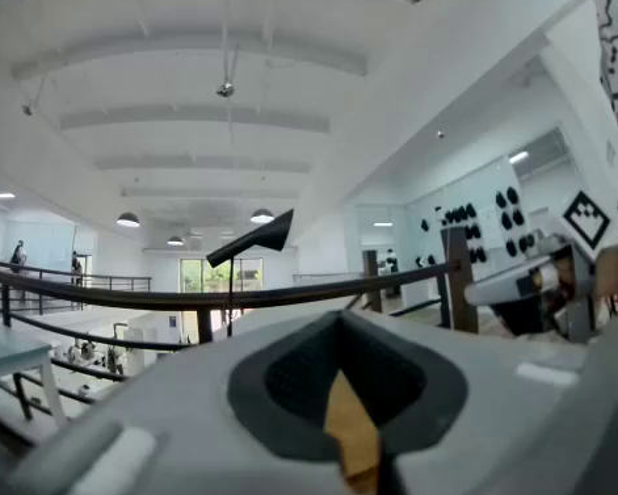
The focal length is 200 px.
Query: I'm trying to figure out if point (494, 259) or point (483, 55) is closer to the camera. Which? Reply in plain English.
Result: Should be point (483, 55).
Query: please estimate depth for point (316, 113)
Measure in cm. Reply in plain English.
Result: It's about 319 cm away.
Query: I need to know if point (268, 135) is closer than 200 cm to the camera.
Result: no
